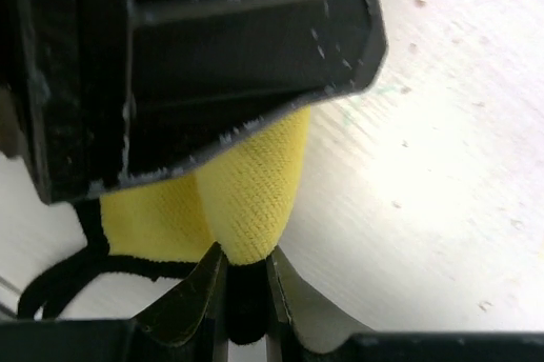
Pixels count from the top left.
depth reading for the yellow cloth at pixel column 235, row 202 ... 5 inches.
